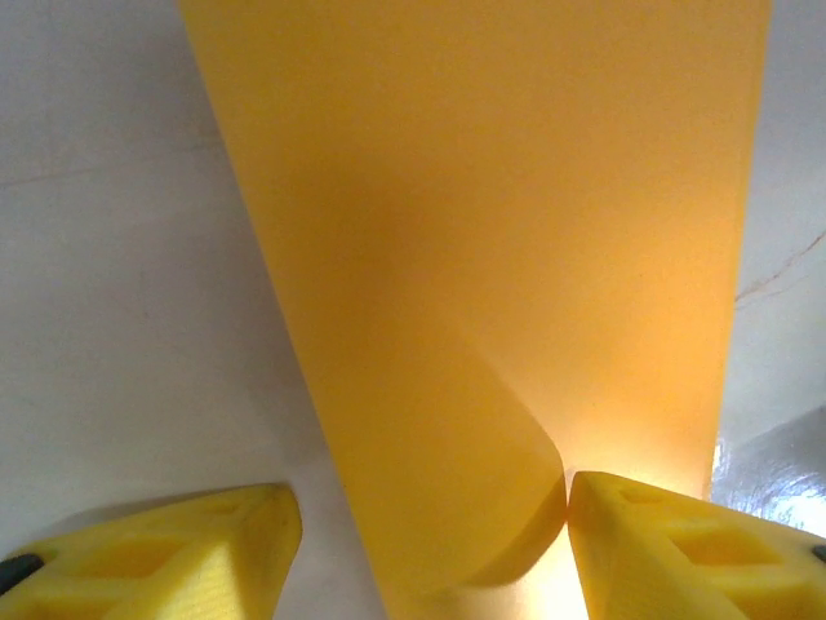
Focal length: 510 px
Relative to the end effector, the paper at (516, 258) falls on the right.
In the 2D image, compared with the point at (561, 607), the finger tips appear higher.
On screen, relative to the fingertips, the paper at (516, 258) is higher.
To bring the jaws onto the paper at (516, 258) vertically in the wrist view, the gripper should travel 4 centimeters up.
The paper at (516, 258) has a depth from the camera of 9 centimeters.
